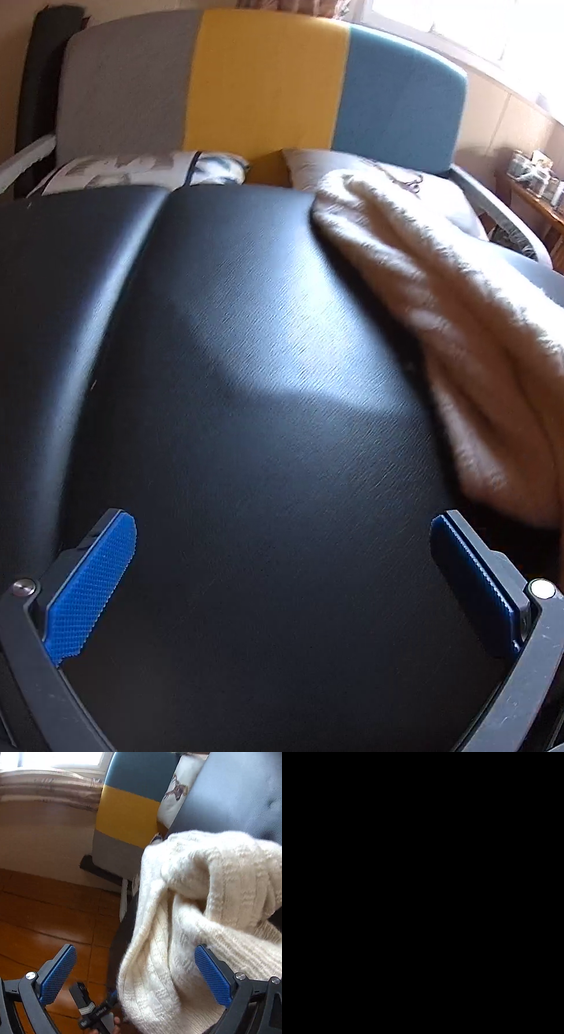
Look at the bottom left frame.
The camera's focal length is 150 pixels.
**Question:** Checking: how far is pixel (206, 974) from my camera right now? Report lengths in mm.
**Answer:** 84 mm

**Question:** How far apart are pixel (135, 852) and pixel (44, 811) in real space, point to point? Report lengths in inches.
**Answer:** 39.3 in

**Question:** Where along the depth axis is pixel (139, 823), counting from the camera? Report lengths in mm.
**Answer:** 939 mm

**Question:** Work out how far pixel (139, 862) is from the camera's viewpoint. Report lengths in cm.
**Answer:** 118.0 cm

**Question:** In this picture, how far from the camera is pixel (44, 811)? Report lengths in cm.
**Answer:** 102.2 cm

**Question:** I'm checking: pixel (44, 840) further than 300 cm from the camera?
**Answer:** no

